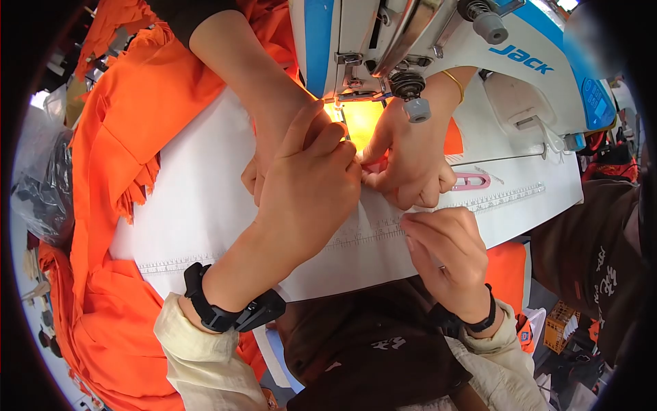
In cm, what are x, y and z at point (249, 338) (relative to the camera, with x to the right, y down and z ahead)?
(-30.8, 45.7, 63.8)

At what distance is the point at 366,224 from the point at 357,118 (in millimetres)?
128

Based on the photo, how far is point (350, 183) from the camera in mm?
150

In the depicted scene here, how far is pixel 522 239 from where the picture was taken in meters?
0.516

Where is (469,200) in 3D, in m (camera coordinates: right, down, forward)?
(0.186, -0.020, 0.243)

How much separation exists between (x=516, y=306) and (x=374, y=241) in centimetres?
74.4

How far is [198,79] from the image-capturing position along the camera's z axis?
200mm

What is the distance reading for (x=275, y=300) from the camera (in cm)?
20.6

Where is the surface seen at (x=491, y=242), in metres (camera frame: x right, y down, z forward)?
(0.235, 0.041, 0.245)

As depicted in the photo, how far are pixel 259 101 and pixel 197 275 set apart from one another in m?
0.166

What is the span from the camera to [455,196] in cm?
24.2

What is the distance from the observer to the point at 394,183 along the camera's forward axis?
19.0cm

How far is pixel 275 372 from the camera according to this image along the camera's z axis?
504 millimetres

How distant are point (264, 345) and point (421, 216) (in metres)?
0.574

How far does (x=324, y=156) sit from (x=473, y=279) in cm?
16.0

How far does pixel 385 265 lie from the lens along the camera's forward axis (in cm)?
24.2

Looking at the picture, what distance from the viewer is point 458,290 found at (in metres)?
0.159

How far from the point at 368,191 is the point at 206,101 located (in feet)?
0.791
